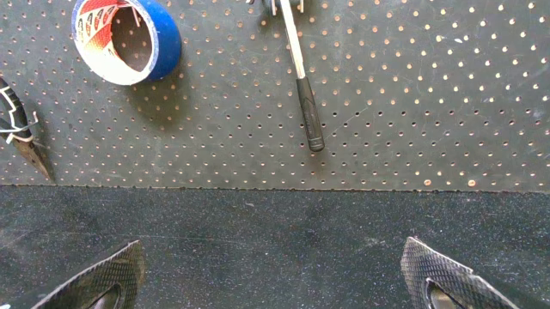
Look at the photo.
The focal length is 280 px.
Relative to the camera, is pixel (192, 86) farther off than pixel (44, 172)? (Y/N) N
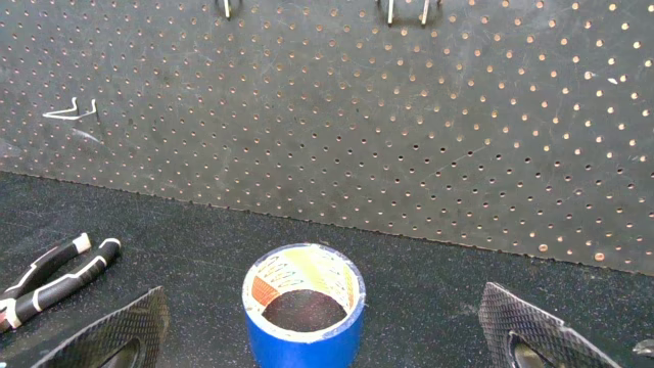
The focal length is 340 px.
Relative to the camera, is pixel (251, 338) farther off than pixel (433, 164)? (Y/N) N
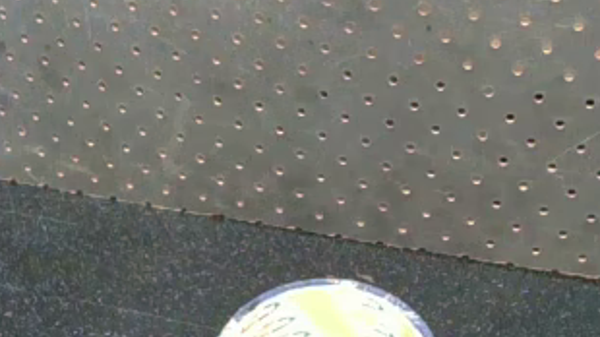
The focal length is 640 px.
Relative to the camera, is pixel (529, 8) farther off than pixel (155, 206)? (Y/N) N
